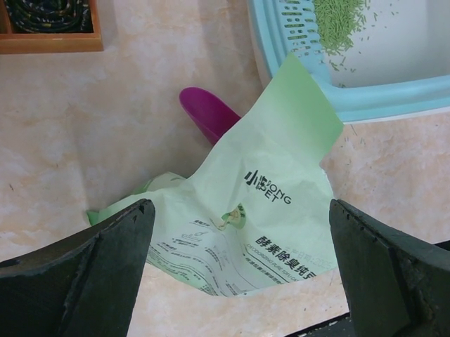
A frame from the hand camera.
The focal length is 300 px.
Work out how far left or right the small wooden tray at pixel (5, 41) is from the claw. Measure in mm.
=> Best guess: 252 millimetres to the left.
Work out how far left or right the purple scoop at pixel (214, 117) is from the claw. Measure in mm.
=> Best guess: 37 millimetres to the left.
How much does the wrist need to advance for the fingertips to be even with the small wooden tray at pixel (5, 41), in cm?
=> Something like 22.8 centimetres.
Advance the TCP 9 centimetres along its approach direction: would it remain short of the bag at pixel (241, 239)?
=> no
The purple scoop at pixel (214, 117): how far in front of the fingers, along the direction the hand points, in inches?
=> 9.7 inches or so.
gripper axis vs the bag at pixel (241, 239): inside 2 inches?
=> no
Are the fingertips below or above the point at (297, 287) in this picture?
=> The fingertips appear above the point at (297, 287) in the picture.
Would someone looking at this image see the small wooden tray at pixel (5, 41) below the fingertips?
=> No.
